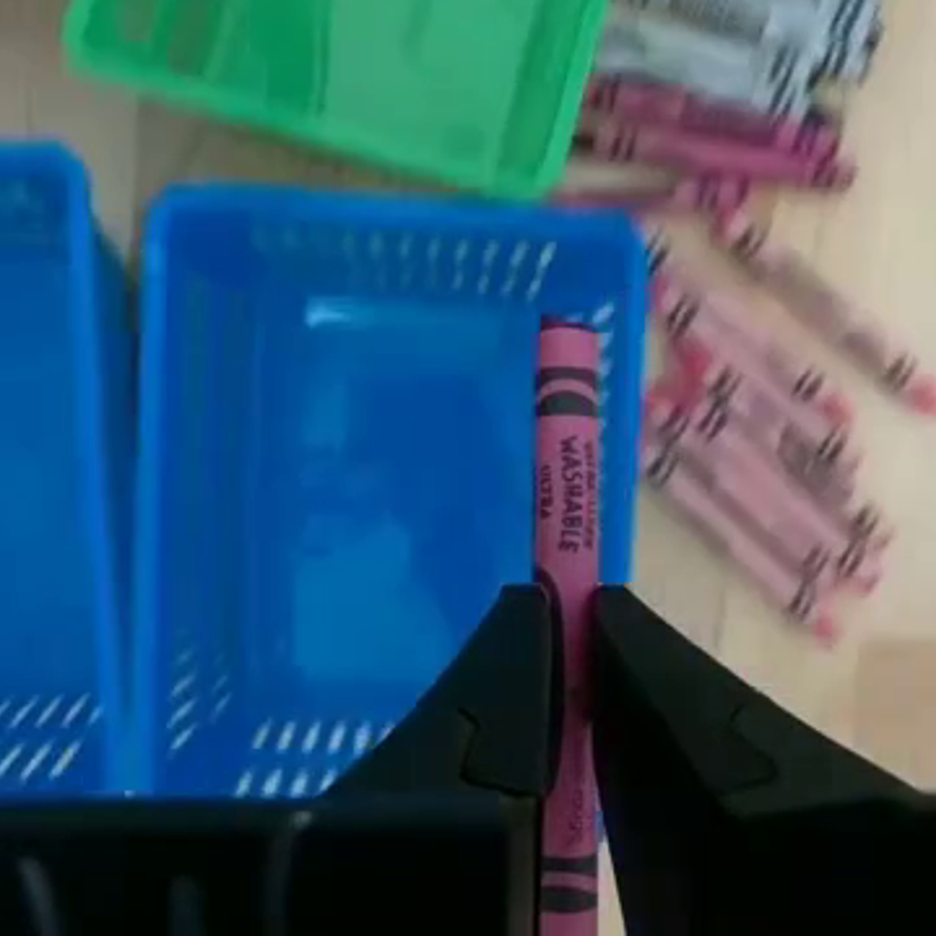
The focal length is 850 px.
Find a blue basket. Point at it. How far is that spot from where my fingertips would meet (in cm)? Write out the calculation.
Where the fingertips would meet: at (573, 618), depth ≈ 10.9 cm
Blue basket: at (347, 308), depth ≈ 24.1 cm
Ahead = object depth - fingertip depth = 24.1 - 10.9 = 13.2 cm
Right of the fingertips ≈ -5.2 cm
Down from the fingertips ≈ -6.6 cm
Total distance = √(ahead² + right² + down²) = √(13.2² + (-5.2)² + (-6.6)²) = 15.6 cm
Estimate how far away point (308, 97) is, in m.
0.237
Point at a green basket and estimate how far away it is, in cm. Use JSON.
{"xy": [432, 87], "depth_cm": 23.9}
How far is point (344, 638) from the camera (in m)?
0.248
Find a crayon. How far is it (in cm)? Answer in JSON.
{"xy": [768, 258], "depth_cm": 25.3}
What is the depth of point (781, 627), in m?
0.263
